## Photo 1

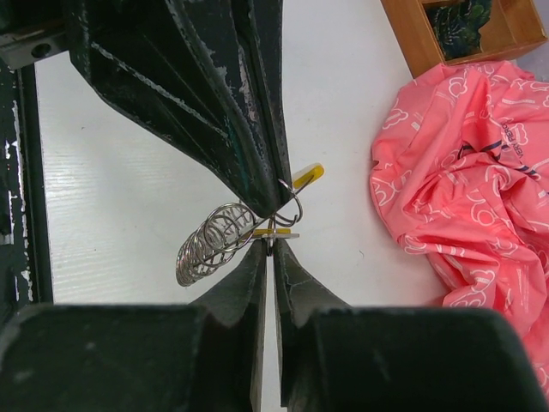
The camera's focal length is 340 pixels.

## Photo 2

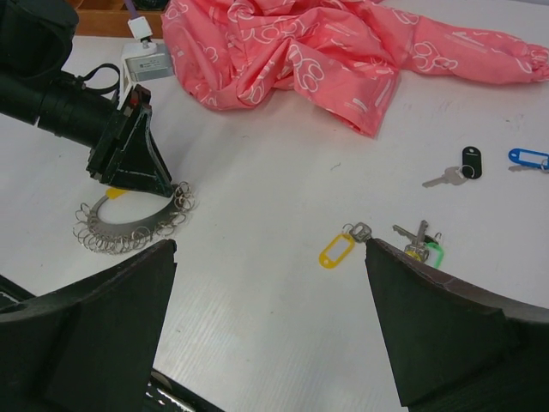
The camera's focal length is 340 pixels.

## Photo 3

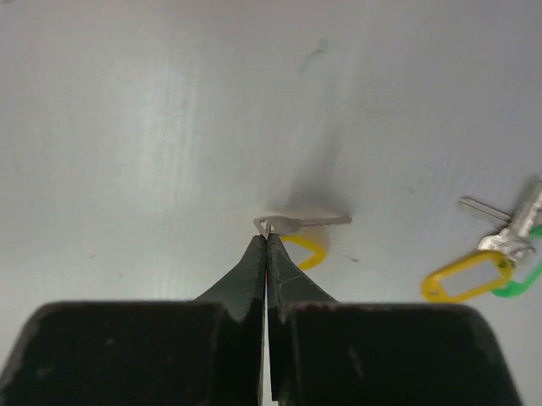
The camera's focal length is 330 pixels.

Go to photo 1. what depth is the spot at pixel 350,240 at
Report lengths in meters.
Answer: 0.382 m
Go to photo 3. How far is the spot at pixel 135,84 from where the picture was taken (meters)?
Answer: 0.158 m
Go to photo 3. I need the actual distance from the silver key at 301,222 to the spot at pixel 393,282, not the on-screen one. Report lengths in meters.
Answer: 0.068 m
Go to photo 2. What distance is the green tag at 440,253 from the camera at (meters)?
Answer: 0.370 m
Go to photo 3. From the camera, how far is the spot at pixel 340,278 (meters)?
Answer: 0.197 m
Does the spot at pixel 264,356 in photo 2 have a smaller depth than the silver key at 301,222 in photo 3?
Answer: no
